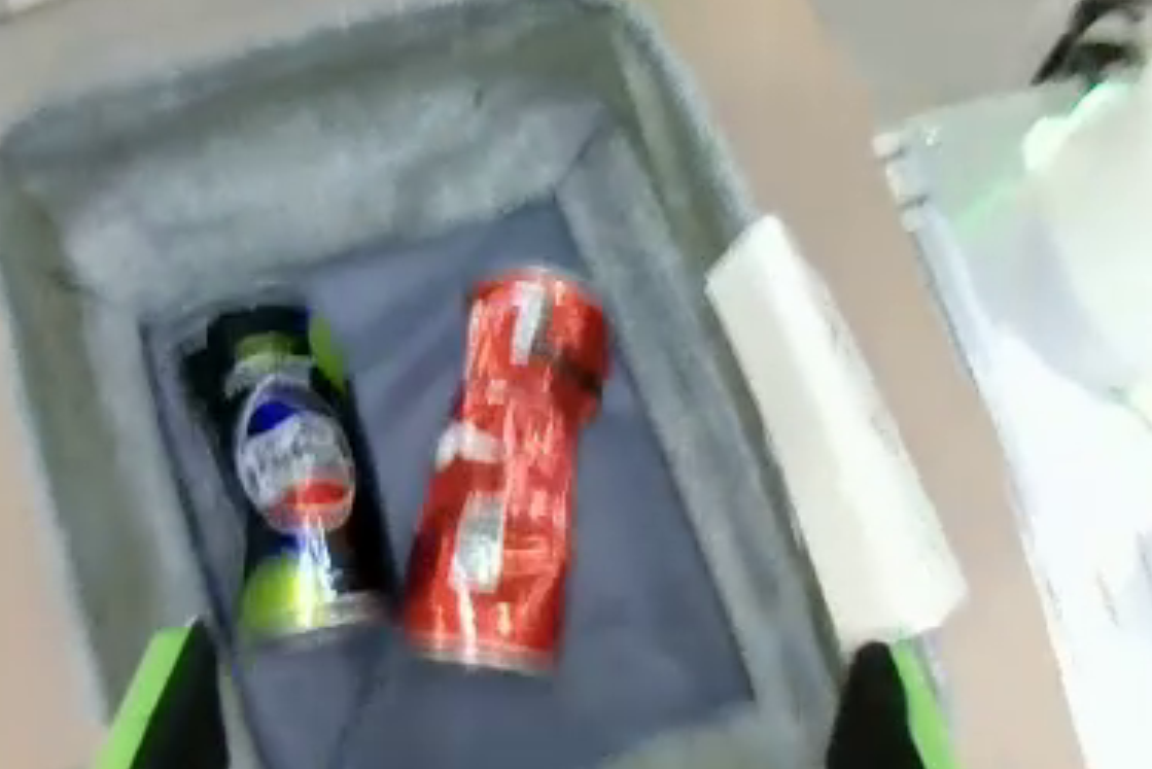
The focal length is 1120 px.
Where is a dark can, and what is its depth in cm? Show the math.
Position in the image: (264, 365)
Endpoints: (257, 304), (321, 631)
Span in pixels = √((321 - 257)² + (631 - 304)²) = 333 px
Real span ≈ 10.8 cm
Distance from the camera = focal length × real span / span in pixels = 1120 × 10.8 / 333 = 36.3 cm
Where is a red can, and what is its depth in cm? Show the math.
Position in the image: (492, 548)
Endpoints: (474, 666), (541, 270)
Span in pixels = √((541 - 474)² + (666 - 270)²) = 402 px
Real span ≈ 12.7 cm
Distance from the camera = focal length × real span / span in pixels = 1120 × 12.7 / 402 = 35.4 cm
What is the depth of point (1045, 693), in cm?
36.0
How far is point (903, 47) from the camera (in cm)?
138.2
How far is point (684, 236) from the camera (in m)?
0.383
